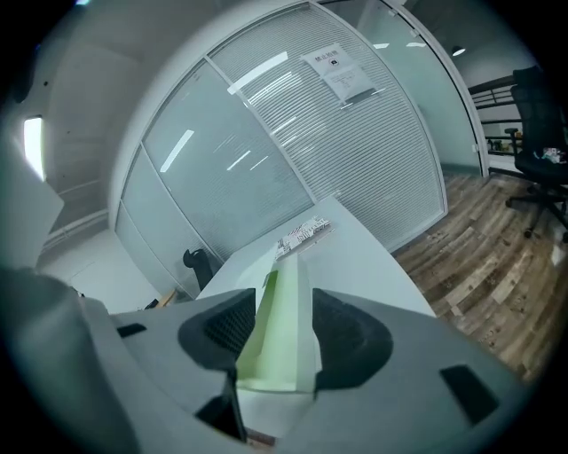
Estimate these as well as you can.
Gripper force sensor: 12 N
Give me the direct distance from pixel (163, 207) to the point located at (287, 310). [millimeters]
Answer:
1655 millimetres.
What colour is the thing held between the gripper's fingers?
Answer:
Green
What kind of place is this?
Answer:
It looks like an office with glass partition walls and a wood-look floor.
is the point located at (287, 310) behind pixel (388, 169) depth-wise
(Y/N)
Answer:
N.
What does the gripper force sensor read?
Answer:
The gripper force sensor reads 12 N.
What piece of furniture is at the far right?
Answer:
Chair
